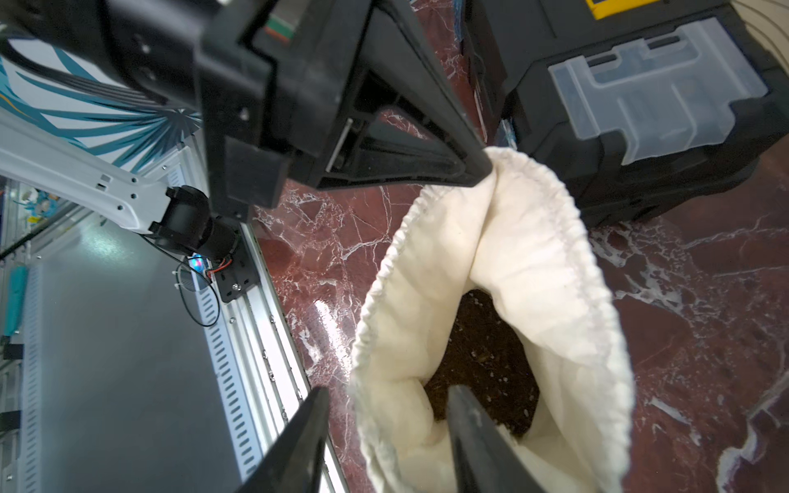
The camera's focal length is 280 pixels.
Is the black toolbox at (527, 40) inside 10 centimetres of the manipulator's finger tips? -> No.
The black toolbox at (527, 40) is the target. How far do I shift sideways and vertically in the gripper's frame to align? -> 13.6 centimetres to the right and 13.3 centimetres up.
